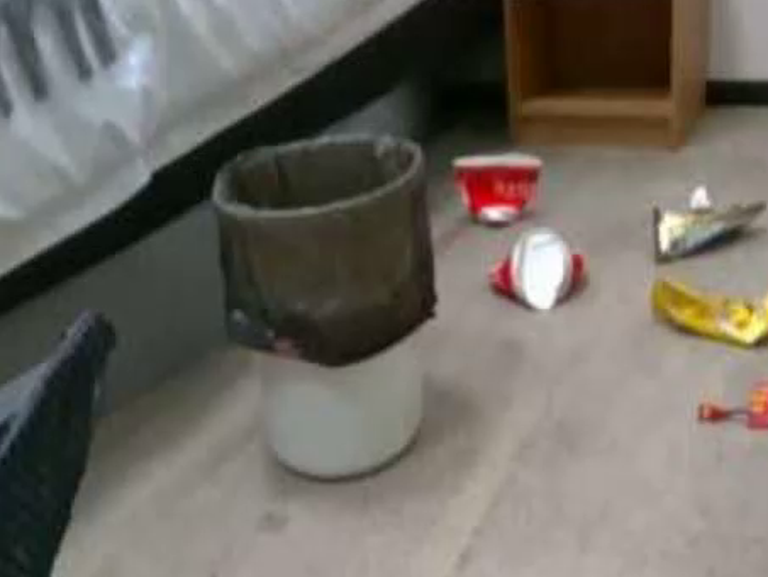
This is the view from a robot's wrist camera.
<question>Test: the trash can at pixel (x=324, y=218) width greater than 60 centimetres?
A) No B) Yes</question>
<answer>A</answer>
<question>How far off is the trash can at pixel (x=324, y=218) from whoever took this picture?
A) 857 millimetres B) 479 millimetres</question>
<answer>A</answer>
